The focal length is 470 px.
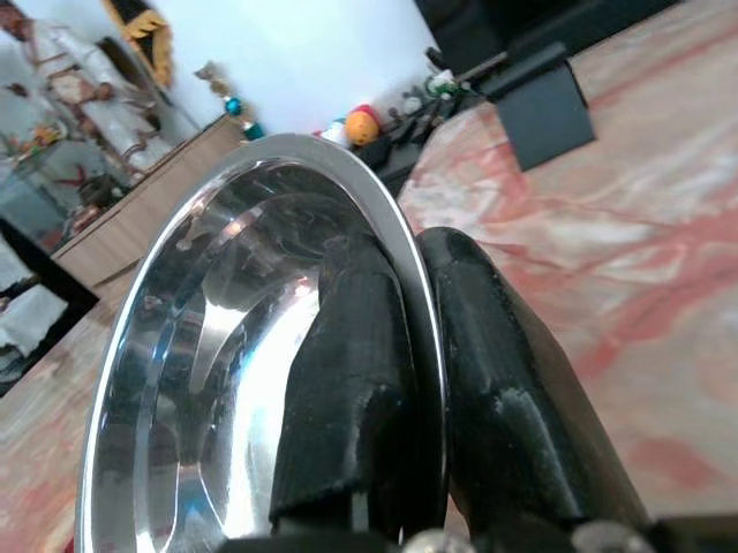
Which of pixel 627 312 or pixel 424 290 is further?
pixel 627 312

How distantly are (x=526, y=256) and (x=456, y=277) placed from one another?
257mm

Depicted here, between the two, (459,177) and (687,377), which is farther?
(459,177)

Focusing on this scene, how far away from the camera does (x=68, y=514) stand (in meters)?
0.433

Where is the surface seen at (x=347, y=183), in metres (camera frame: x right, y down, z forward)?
(-0.004, -0.018, 0.096)

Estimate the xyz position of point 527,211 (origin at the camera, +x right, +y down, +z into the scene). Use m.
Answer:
(0.124, -0.044, 0.352)

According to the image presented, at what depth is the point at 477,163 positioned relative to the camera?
480mm

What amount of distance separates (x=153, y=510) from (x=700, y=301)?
241mm

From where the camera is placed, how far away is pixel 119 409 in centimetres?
16.7

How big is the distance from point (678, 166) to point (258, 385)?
0.282m

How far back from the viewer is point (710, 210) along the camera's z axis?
0.245m

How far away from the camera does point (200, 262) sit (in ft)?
0.554

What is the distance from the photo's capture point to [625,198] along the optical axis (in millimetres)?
293

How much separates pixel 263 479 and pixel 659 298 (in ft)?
0.650

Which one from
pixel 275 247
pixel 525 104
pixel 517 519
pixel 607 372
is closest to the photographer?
pixel 517 519

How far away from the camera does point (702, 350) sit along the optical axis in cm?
19.1

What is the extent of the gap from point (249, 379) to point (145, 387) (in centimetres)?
3.9

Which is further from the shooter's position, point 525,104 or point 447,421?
point 525,104

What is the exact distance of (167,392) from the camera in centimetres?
17.4

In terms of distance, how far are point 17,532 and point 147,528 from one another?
453 mm

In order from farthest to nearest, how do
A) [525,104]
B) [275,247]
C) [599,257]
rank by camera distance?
[525,104], [599,257], [275,247]

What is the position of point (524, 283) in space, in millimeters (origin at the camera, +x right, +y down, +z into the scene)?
(100, 10, 290)

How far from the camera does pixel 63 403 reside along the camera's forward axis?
0.716 metres
